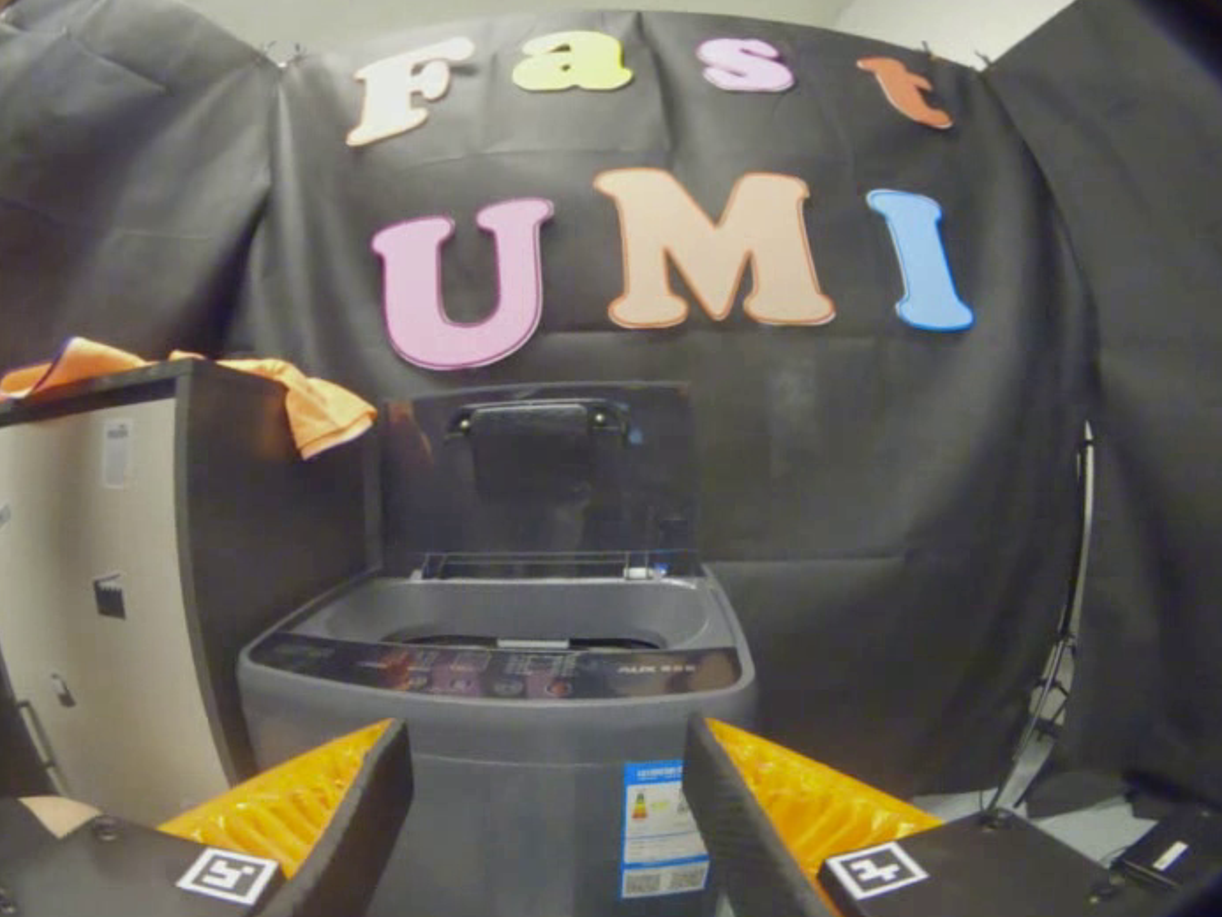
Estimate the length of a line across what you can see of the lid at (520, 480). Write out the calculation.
True size ≈ 34.8 cm
Edges: (383, 482), (695, 478)
Size in pixels = √((695 − 383)² + (482 − 478)²) = 312 px
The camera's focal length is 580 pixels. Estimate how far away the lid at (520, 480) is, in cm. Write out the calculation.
Distance = focal length × true size ÷ size in pixels = 580 × 34.8 ÷ 312 = 64.7 cm
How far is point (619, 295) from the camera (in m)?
0.76
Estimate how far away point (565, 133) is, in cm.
75.9
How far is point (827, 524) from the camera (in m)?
0.77
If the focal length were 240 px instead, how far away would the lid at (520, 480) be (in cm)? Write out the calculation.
Distance = focal length × true size ÷ size in pixels = 240 × 34.8 ÷ 312 = 26.8 cm
